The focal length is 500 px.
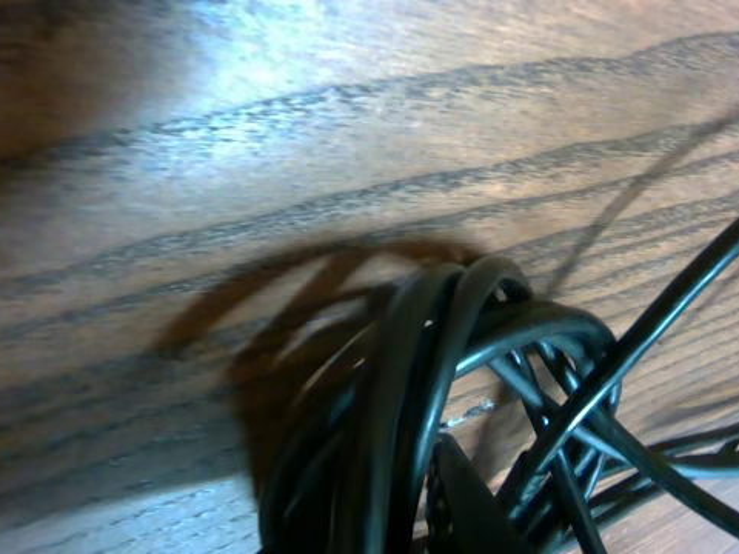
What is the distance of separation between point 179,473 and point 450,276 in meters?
0.053

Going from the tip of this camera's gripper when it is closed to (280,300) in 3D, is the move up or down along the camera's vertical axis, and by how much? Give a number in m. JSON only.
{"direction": "up", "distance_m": 0.030}

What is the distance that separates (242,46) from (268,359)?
0.146ft

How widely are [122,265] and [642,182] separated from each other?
0.327ft

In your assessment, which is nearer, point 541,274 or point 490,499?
point 490,499

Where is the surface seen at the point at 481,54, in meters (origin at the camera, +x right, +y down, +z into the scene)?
(0.017, -0.033, 0.073)

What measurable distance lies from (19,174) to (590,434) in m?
0.113

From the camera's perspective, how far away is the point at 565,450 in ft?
0.376

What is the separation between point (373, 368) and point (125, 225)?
38mm

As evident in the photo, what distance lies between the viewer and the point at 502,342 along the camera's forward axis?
8.4 centimetres

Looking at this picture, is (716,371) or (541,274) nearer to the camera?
(541,274)

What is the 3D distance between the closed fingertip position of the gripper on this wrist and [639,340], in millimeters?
57

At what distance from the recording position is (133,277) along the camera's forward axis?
0.214 feet

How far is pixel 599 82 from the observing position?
3.37 inches

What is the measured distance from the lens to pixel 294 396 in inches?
3.36

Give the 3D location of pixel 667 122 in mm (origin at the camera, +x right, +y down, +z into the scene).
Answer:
(62, -32, 99)

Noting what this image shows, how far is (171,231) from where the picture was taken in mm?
65

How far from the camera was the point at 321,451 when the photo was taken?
0.082 m

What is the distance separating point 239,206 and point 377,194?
0.021 metres

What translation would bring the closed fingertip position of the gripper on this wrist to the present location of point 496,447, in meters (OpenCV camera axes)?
(0.026, 0.008, 0.027)

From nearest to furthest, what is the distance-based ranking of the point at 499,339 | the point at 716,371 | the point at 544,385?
1. the point at 499,339
2. the point at 544,385
3. the point at 716,371

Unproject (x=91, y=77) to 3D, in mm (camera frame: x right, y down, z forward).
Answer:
(-29, -21, 54)

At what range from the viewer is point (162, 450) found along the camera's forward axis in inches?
3.07

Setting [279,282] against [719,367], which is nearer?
[279,282]

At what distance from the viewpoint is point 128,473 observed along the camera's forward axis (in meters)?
0.077

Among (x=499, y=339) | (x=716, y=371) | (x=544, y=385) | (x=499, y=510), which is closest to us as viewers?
(x=499, y=510)

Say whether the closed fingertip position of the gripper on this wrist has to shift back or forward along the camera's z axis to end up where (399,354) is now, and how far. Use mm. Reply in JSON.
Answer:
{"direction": "back", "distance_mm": 22}
